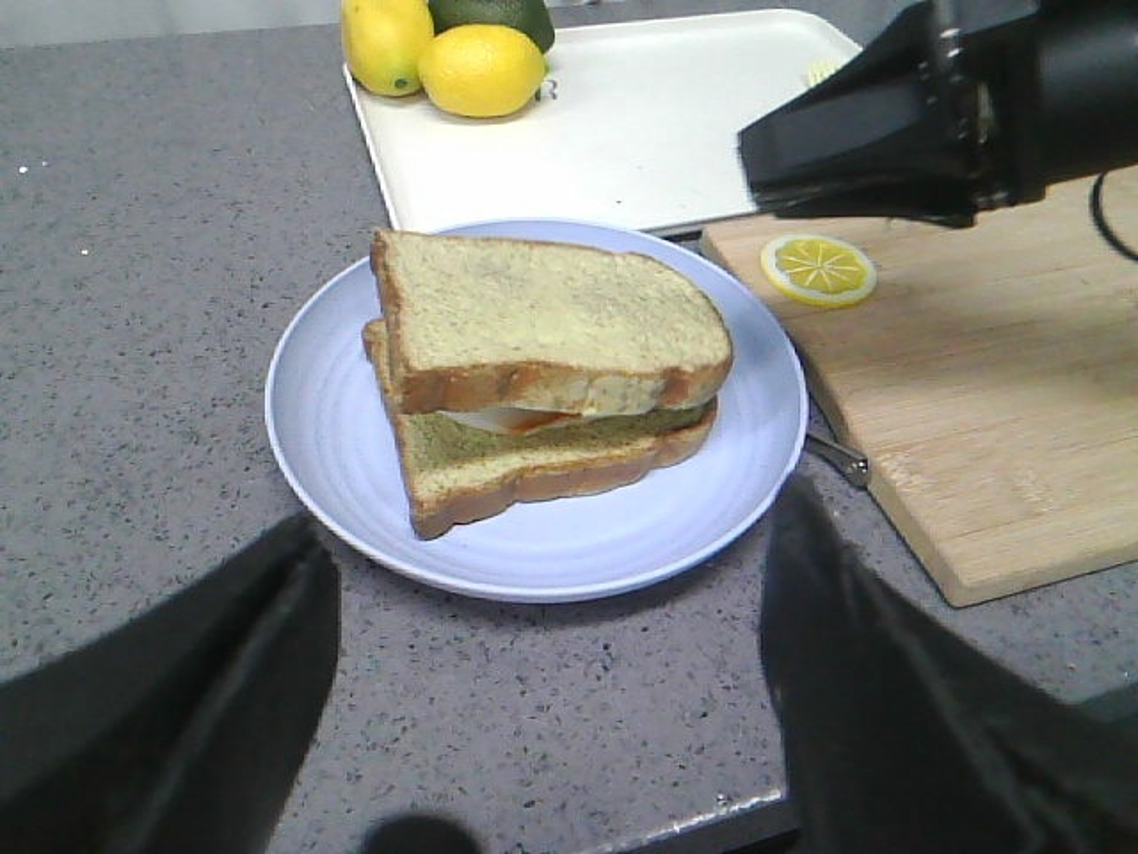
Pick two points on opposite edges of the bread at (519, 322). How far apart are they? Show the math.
Actual span ≈ 13.9 cm
Opposite edges: (387, 320), (724, 327)
Span in pixels = √((724 - 387)² + (327 - 320)²) = 337 px
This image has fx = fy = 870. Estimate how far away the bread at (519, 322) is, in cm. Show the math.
Depth = focal length · actual span / span in pixels = 870 · 13.9 / 337 = 35.9 cm
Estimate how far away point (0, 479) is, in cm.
35.0
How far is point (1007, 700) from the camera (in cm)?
7.4
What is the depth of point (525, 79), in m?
0.562
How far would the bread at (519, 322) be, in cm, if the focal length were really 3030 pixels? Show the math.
Depth = focal length · actual span / span in pixels = 3030 · 13.9 / 337 = 125.0 cm
